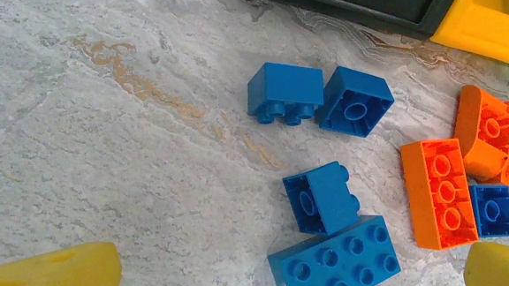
Prompt: Which way does the small blue brick at <490, 199> slide in the picture if it's pulled toward the blue lego at <281, 91>, right or left?
Response: left

Prompt: If the image is revealed gradually from the bottom up, which of the blue lego at <281, 91> or the small blue brick at <490, 199> appears first?
Response: the small blue brick

Prompt: Pushed sideways the long way to the frame's border, which border does the small blue brick at <490, 199> hit, right or left?
Response: left

Prompt: If a horizontal line sweeps up the photo from its bottom edge, which would it touch first, the small blue brick at <490, 199> or the blue lego at <281, 91>?
Response: the small blue brick

Prompt: Would light from a torch held at the orange lego at <433, 162> have to travel left or right across the picture to reach the blue lego at <281, 91>?
Response: left

